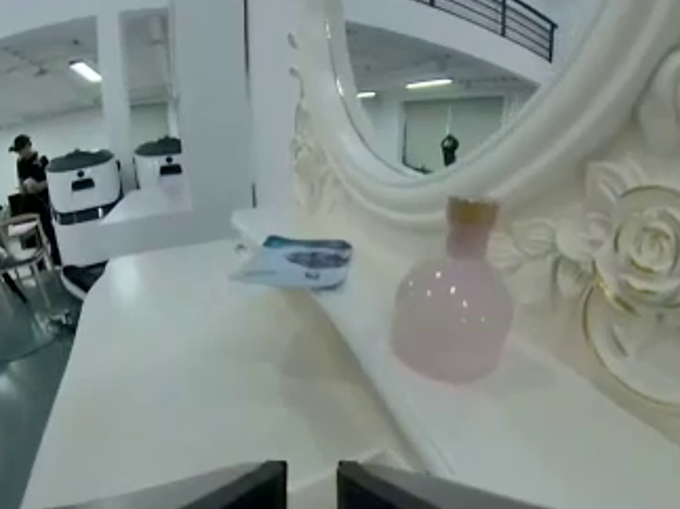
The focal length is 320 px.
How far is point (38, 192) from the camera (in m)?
2.12
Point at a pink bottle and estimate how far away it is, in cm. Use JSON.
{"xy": [453, 308], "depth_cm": 17.6}
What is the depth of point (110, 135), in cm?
252.6
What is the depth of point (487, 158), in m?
0.21
